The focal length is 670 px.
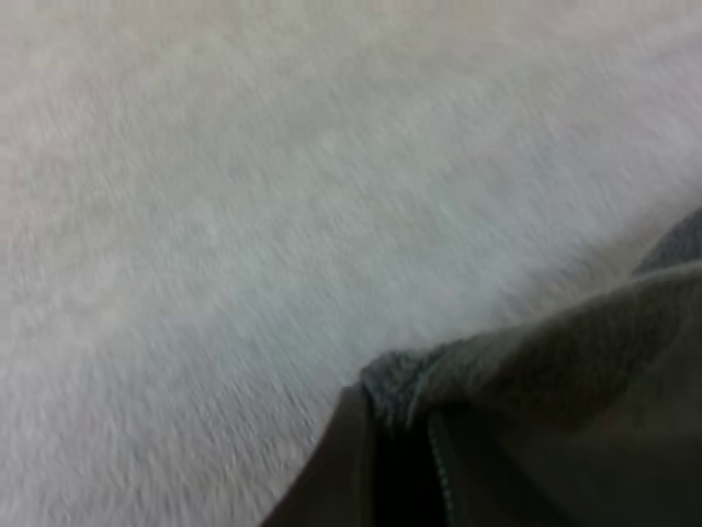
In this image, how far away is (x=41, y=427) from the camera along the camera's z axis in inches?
10.53

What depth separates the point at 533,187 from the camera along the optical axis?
0.293 meters

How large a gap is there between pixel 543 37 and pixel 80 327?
0.246 m

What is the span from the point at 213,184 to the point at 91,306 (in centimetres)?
7.4

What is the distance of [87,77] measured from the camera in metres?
0.323

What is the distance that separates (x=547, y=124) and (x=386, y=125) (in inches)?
2.86

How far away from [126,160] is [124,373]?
0.324 ft

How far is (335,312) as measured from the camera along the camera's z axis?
10.95 inches

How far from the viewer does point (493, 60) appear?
315 millimetres

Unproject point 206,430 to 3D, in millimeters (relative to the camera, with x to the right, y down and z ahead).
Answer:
(-63, 61, 264)

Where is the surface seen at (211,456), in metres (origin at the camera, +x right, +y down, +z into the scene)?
(-0.060, 0.070, 0.261)

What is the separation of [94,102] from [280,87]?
0.288 feet

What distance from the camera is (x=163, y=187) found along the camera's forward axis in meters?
0.302

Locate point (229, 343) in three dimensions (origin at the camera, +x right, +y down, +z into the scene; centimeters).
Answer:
(-5.6, 2.8, 27.6)

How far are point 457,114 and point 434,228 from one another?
0.058 metres

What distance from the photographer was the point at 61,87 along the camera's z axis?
322 millimetres

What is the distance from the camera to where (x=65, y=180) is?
11.99 inches

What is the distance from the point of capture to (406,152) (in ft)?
0.990
